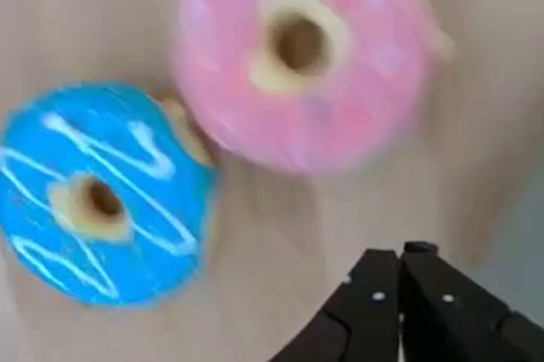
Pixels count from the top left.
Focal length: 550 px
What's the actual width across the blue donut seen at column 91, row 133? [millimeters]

Roughly 83 mm

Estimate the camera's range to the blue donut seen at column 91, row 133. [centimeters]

Roughly 18.6 cm

